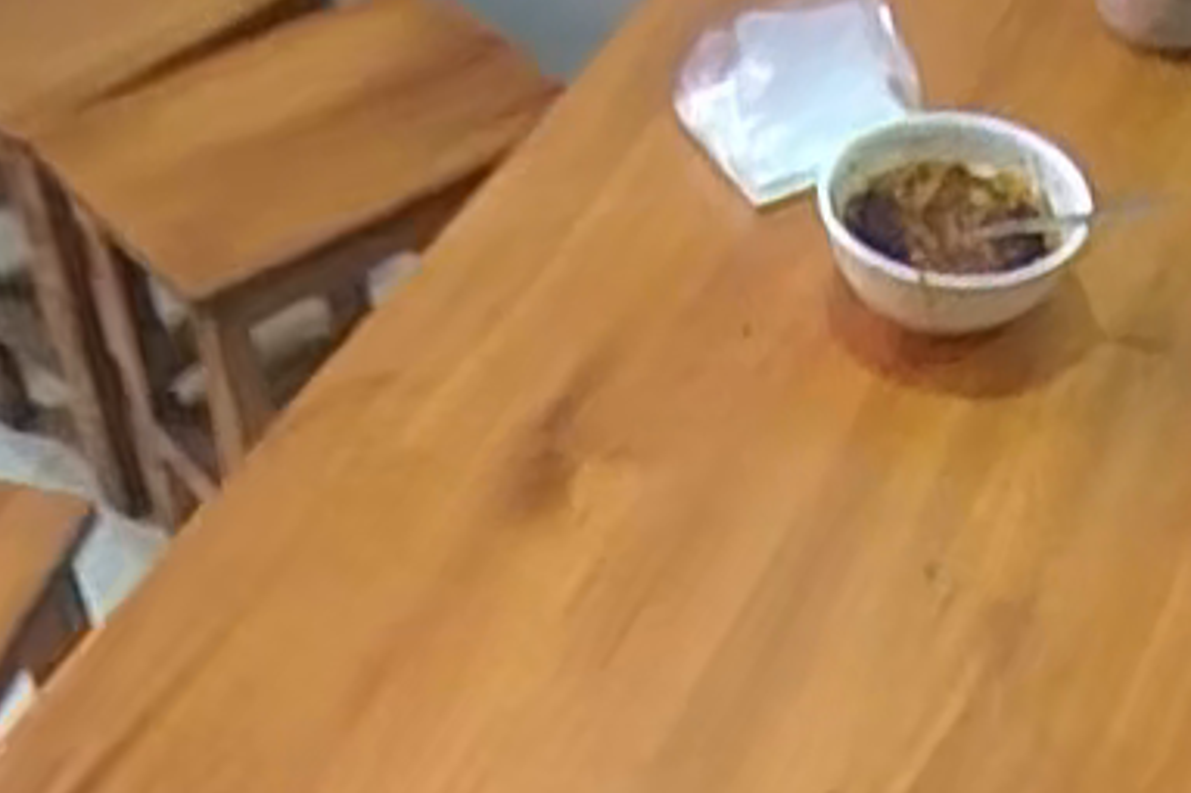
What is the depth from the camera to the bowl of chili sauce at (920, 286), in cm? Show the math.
Opposite edges: (815, 208), (1094, 208)
Physical size parallel to the image plane ~ 12.3 cm
Size in the image = 1094 - 815 = 279 px
Focal length ~ 2080 px
Distance from the camera = focal length * physical size / size in the image = 2080 * 12.3 / 279 = 91.7 cm
